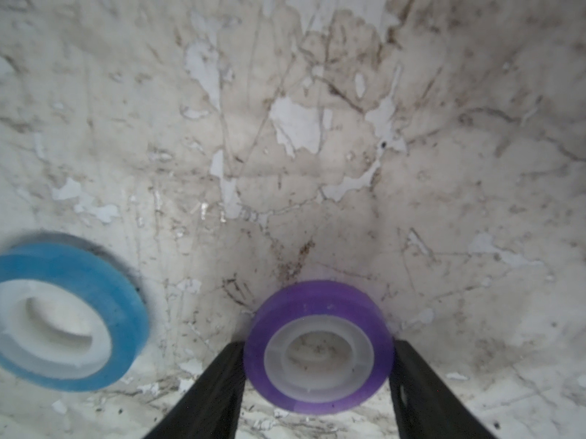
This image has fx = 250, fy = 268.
- What's the distance from my viewpoint to the surface at (x=128, y=66)?
A: 6.7 cm B: 13.3 cm C: 9.4 cm
- A
- What distance is the surface at (x=465, y=424) from the camera at?
A: 5.6 cm B: 2.7 cm
- A
- Can you tell how far the surface at (x=29, y=177) is from the camera?
A: 7.8 cm B: 4.6 cm
- A
- Measure the straight-line distance from the surface at (x=127, y=42) to the surface at (x=29, y=177).
A: 4.8 cm B: 9.0 cm
- A
- Relative to the camera, is the surface at (x=64, y=31) farther off than the surface at (x=485, y=359)?
A: No B: Yes
- A
